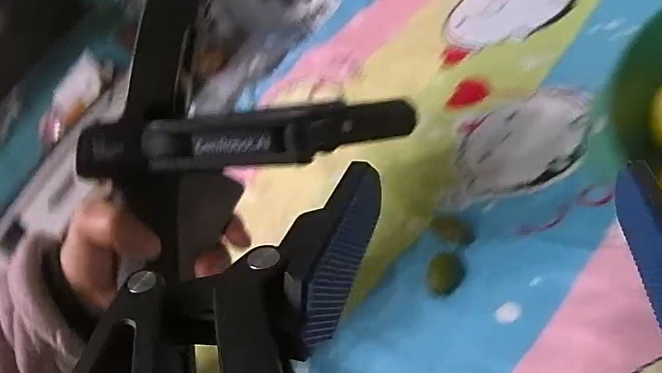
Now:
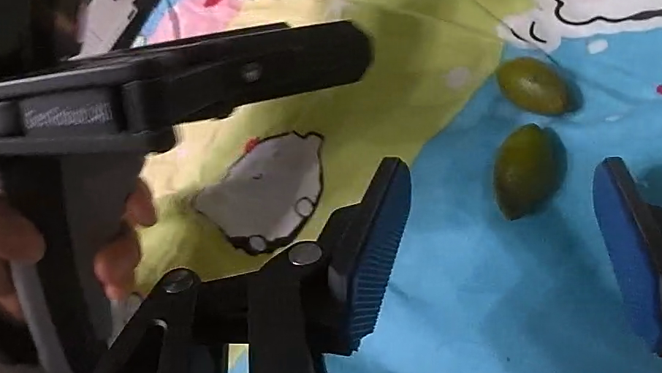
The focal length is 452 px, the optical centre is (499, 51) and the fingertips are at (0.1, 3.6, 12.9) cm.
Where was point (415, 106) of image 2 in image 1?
[387, 235]
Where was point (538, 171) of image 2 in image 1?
[448, 277]
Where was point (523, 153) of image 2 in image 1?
[440, 267]
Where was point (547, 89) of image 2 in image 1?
[457, 230]
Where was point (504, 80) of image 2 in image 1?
[435, 227]
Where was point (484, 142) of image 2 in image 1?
[423, 260]
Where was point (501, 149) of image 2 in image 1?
[430, 263]
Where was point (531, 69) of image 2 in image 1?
[450, 220]
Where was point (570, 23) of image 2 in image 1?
[476, 193]
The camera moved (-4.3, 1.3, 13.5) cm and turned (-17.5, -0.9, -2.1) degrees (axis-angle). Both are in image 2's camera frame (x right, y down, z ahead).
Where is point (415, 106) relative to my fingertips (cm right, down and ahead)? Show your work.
Match in image 1: (387, 235)
Lens distortion: too large to triangulate
Depth ≈ 18.8 cm
Right of the camera = (x − centre x) × depth / focal length = (415 − 499) × 18.8 / 452 = -3.5 cm
Down from the camera = (y − centre y) × depth / focal length = (106 − 51) × 18.8 / 452 = 2.3 cm
Offset = (right, down, depth) − fingertips = (-3.5, 2.3, 18.8) − (0.1, 3.6, 12.9) = (-3.6, -1.3, 5.9) cm
If I closed now, would that point be between the fingertips? no
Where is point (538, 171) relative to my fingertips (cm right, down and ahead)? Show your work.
Match in image 1: (448, 277)
Lens distortion: too large to triangulate
Depth ≈ 13.9 cm
Right of the camera = (x − centre x) × depth / focal length = (538 − 499) × 13.9 / 452 = 1.2 cm
Down from the camera = (y − centre y) × depth / focal length = (171 − 51) × 13.9 / 452 = 3.7 cm
Offset = (right, down, depth) − fingertips = (1.2, 3.7, 13.9) − (0.1, 3.6, 12.9) = (1.1, 0.1, 1.0) cm
If I closed now, would that point be between the fingertips? maybe
